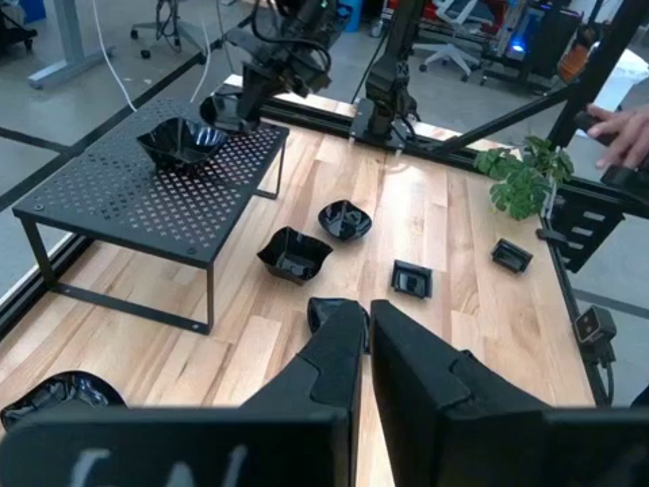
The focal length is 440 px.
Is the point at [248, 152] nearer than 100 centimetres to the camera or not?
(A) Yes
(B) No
A

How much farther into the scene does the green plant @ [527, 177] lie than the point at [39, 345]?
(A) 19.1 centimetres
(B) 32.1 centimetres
B

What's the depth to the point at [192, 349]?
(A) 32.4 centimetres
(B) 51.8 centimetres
B

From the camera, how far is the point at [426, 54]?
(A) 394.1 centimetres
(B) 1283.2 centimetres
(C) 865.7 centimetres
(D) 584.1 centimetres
A

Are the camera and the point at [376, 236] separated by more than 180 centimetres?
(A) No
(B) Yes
A

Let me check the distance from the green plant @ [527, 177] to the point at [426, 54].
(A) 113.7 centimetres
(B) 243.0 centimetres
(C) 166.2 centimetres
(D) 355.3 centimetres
D

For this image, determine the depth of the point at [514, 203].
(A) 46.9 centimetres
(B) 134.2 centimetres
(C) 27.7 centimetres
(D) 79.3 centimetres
D

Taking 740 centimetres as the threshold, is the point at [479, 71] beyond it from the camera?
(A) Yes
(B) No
B

